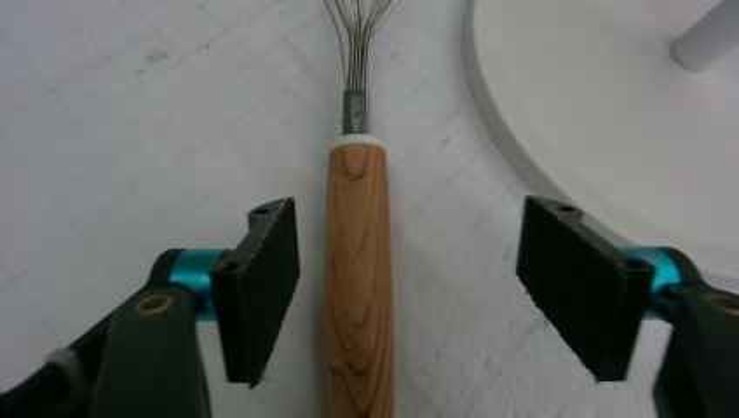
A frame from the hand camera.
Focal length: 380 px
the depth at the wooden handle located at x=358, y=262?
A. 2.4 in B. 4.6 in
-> B.
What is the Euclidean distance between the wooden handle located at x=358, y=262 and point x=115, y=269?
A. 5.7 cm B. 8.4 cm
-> B.
